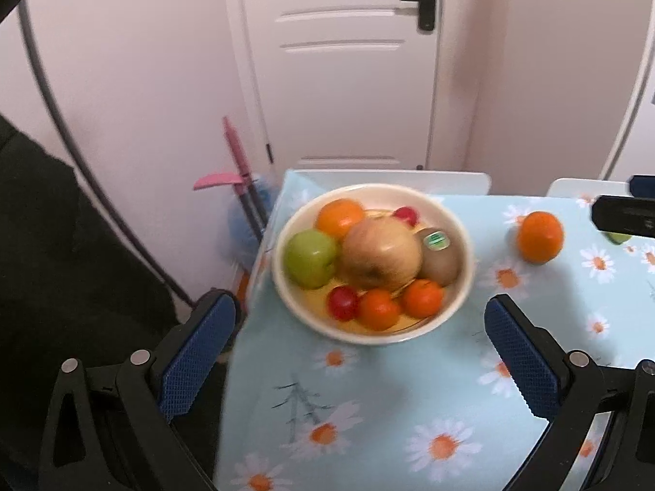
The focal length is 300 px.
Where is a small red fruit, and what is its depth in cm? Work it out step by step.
Location: (343, 298)
Edge pixels: (342, 285), (342, 321)
Size in the image = 321 - 285 = 36 px
Actual size: about 3.2 cm
Distance = focal length * actual size / size in the image = 300 * 3.2 / 36 = 26.7 cm
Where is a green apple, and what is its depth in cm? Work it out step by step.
Location: (311, 252)
Edge pixels: (304, 287), (315, 229)
Size in the image = sqrt((315 - 304)^2 + (287 - 229)^2) = 59 px
Actual size: about 5.6 cm
Distance = focal length * actual size / size in the image = 300 * 5.6 / 59 = 28.5 cm
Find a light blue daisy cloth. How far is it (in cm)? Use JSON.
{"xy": [340, 442], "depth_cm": 18.6}
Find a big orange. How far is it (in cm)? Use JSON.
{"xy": [542, 235], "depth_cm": 28.4}
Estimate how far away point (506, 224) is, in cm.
35.4
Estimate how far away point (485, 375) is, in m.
0.222
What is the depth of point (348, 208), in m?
0.312
